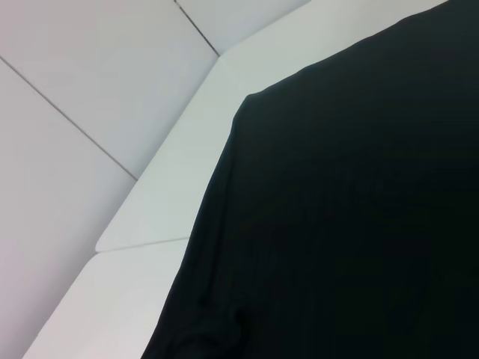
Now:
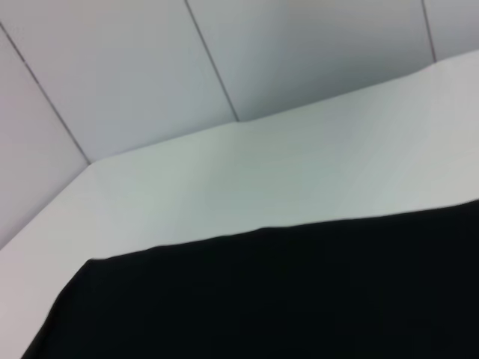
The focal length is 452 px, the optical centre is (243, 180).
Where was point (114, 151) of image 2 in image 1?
[240, 37]
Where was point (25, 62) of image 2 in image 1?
out of view
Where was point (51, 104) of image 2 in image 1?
[173, 0]
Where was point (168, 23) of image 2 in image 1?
out of view
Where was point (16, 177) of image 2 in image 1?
[159, 77]
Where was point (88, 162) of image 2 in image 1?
[218, 55]
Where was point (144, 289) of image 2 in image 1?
[307, 146]
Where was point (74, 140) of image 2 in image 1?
[201, 33]
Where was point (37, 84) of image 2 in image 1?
out of view
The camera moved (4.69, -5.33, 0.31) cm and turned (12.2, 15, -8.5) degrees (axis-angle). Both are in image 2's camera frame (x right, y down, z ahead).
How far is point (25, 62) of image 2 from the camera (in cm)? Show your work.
Match in image 1: out of view, so can't triangulate
Depth ≈ 94.7 cm
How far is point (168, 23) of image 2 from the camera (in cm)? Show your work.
Match in image 1: out of view, so can't triangulate
Depth ≈ 83.0 cm
